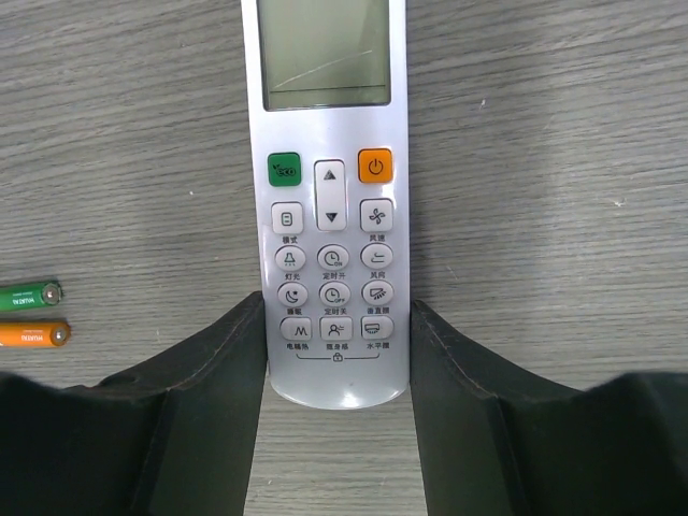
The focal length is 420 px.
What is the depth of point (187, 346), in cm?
9.7
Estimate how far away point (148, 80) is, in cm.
14.8
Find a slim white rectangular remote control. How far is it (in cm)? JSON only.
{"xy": [326, 59], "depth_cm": 11.5}
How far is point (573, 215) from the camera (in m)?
0.134
